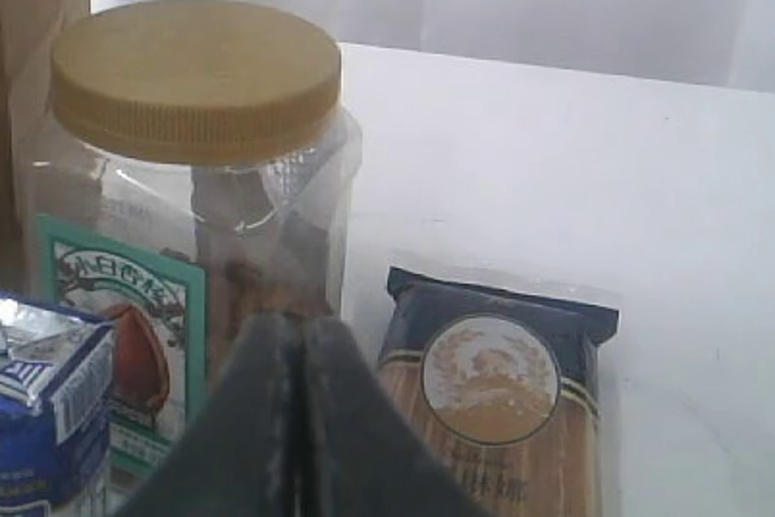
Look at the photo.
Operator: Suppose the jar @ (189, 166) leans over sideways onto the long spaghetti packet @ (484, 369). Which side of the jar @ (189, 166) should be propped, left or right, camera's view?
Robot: right
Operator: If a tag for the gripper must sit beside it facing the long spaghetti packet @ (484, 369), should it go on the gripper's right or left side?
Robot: right
